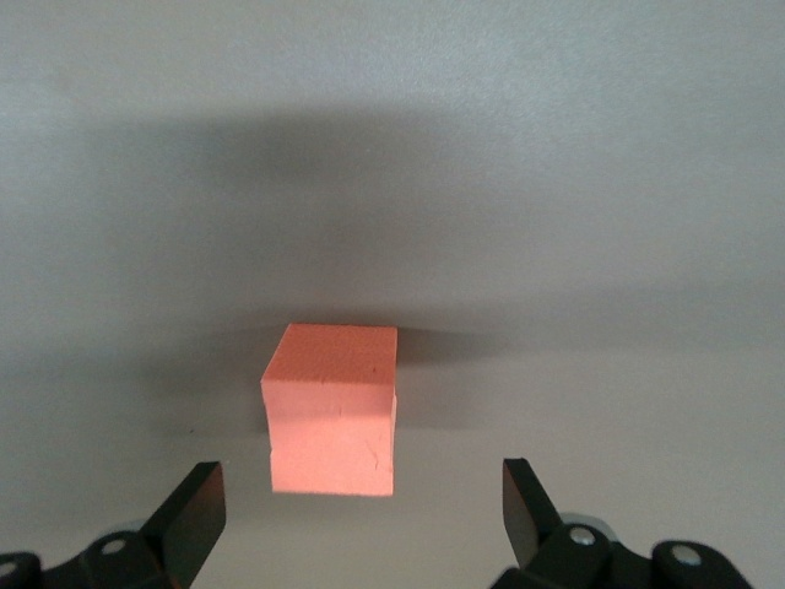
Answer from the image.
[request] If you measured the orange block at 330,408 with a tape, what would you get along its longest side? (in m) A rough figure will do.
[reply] 0.09
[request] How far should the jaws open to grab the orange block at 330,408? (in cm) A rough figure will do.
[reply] 6
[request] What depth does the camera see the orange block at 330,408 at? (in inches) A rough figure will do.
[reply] 9
